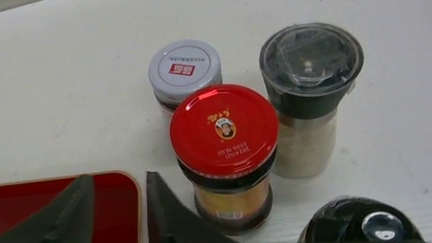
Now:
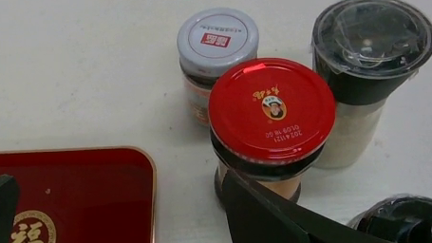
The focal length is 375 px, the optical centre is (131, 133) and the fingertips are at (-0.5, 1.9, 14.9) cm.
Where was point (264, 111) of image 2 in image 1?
[217, 132]
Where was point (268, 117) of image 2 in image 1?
[220, 137]
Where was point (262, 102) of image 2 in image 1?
[215, 125]
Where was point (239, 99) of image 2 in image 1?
[196, 123]
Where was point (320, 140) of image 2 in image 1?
[266, 153]
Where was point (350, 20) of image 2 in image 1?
[290, 46]
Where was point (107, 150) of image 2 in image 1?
[97, 176]
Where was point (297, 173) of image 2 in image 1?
[253, 184]
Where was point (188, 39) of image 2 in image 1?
[158, 70]
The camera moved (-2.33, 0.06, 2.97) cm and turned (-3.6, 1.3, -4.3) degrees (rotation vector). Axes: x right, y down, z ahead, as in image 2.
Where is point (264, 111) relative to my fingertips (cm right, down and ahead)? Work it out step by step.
Match in image 1: (217, 132)
Lens distortion: small
With the camera's turn undone = (217, 132) rotated by (3.6, -1.3, 4.3) degrees = (209, 115)
Parallax in x = 209 - 264 = -55 px
Pixels from centre = 209 - 131 = 78 px
Depth = (focal length · move right - pixels from centre · move ahead) / parallax = (375 · (-2.33) - 78 · 2.97) / (-55) = (-873.75 - 231.66) / (-55) = -1105.41 / (-55) = 20.1 cm
Right of the camera = (x - centre x) · depth / focal length = (264 - 131) · 20.1 / 375 = 7.1 cm
Down from the camera = (y - centre y) · depth / focal length = (111 - 133) · 20.1 / 375 = -1.2 cm
Offset = (right, down, depth) - fingertips = (7.1, -1.2, 20.1) - (-0.5, 1.9, 14.9) = (7.6, -3.1, 5.2) cm
Would the fingertips close on that exact spot? no
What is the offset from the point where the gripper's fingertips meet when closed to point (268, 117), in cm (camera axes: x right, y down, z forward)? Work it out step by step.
Match in image 1: (220, 137)
Lens distortion: small
With the camera's turn undone = (220, 137) rotated by (3.6, -1.3, 4.3) degrees = (211, 120)
Parallax in x = 211 - 268 = -57 px
Pixels from centre = 211 - 131 = 80 px
Depth = (focal length · move right - pixels from centre · move ahead) / parallax = (375 · (-2.33) - 80 · 2.97) / (-57) = (-873.75 - 237.6) / (-57) = -1111.35 / (-57) = 19.5 cm
Right of the camera = (x - centre x) · depth / focal length = (268 - 131) · 19.5 / 375 = 7.1 cm
Down from the camera = (y - centre y) · depth / focal length = (117 - 133) · 19.5 / 375 = -0.8 cm
Offset = (right, down, depth) - fingertips = (7.1, -0.8, 19.5) - (-0.5, 1.9, 14.9) = (7.6, -2.7, 4.6) cm
Would the fingertips close on that exact spot? no
